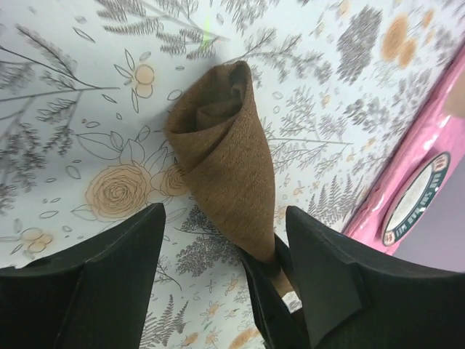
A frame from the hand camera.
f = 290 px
Robot, how far are your fingertips from the brown cloth napkin at (213, 131)? Roughly is fine.
Answer: 2 inches
